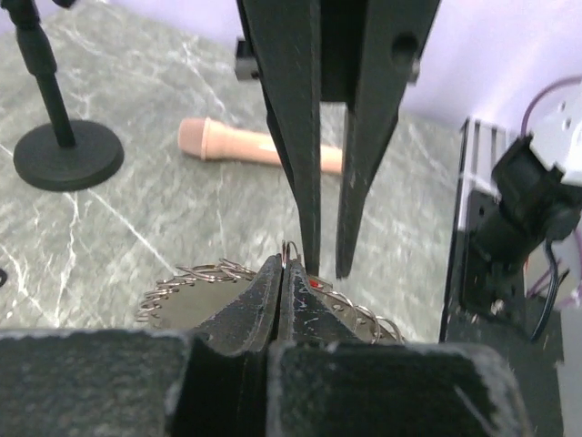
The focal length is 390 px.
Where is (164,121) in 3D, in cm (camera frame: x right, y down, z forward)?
(-16.8, -12.9, 52.6)

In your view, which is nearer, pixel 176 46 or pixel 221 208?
pixel 221 208

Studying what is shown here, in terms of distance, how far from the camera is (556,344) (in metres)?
0.39

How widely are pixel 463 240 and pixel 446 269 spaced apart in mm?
51

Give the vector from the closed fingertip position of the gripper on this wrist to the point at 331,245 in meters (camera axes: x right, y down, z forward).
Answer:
(0.047, 0.011, 0.286)

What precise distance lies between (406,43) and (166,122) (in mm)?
465

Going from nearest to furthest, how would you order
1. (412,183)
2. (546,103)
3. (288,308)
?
(288,308)
(412,183)
(546,103)

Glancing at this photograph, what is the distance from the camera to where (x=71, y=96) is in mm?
527

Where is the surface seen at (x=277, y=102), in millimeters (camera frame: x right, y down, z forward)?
(-4, -35, 120)

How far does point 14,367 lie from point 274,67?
0.10m

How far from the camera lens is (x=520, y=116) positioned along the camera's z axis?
2.078 ft

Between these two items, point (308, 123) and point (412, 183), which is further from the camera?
point (412, 183)

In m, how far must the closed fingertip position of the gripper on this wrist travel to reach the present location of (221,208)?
0.31

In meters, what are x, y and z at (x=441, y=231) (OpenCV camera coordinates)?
(0.187, 0.016, 0.480)

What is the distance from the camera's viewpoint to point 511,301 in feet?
1.35

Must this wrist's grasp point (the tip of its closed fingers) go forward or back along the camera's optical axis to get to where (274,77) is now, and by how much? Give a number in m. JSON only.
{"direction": "back", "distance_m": 0.033}

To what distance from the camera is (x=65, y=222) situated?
1.307ft

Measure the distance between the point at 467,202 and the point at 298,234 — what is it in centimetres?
24.5

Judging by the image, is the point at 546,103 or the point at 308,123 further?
the point at 546,103

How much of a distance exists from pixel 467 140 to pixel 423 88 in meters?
0.12

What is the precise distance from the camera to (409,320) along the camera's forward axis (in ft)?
1.28

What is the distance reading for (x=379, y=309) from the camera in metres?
0.39

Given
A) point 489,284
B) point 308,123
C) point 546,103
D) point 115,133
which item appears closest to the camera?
point 308,123

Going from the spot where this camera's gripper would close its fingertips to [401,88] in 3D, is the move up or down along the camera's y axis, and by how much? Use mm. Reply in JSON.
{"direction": "up", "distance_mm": 57}

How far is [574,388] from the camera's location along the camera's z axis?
366mm

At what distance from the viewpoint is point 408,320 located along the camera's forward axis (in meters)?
0.39

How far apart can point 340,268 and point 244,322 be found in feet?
0.22
